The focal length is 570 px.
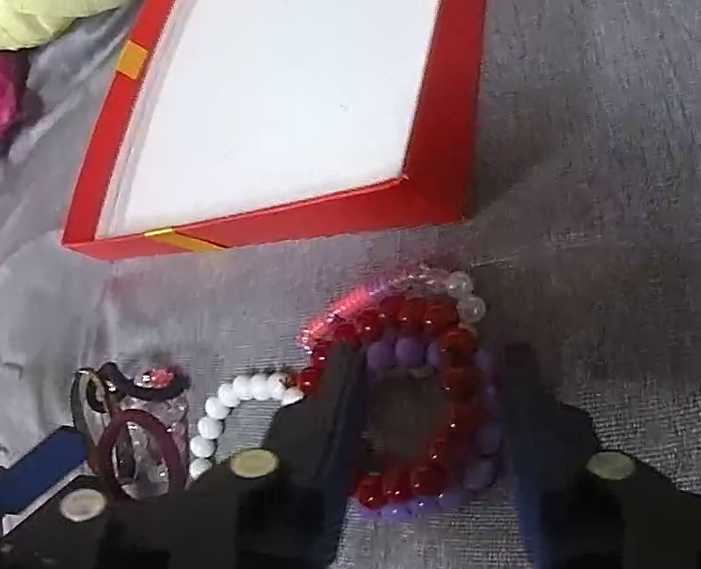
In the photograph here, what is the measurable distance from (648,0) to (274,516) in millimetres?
177

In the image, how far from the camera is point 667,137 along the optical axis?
0.14 meters

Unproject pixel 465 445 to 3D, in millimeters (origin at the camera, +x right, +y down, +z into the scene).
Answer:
(27, 41, 136)

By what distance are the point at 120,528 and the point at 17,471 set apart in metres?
0.19

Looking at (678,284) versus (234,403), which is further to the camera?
(234,403)

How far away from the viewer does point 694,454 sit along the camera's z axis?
0.364 ft

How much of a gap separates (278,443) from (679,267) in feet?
0.34

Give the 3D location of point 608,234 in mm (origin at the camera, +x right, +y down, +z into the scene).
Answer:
(68, -12, 140)

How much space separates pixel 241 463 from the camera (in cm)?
8.7

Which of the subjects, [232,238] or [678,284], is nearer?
[678,284]

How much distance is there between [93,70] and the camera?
1.683ft

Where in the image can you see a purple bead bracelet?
(485, 469)

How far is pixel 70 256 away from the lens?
0.39 metres

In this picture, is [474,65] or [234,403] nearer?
[474,65]

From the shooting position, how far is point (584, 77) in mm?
157

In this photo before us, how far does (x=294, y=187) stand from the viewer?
0.733ft

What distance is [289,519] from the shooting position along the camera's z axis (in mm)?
82

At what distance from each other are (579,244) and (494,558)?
8.8 centimetres
